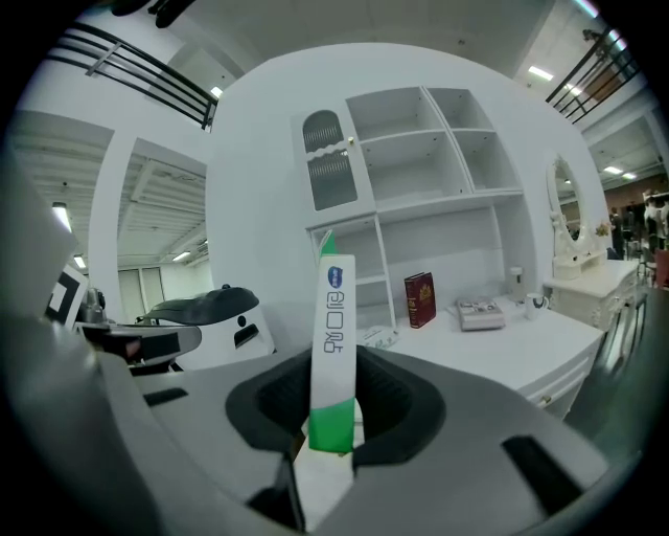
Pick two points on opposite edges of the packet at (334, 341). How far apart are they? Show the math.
Actual span ≈ 2.6 cm
Endpoints: (313, 340), (356, 342)
Apparent span = √((356 − 313)² + (342 − 340)²) = 43 px
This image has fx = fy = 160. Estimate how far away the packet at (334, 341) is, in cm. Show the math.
Depth = focal length × actual span / apparent span = 160 × 2.6 / 43 = 9.7 cm
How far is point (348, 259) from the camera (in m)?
0.11
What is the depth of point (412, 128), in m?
0.72
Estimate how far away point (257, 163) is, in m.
1.02
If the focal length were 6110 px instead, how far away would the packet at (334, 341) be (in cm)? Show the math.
Depth = focal length × actual span / apparent span = 6110 × 2.6 / 43 = 369.4 cm
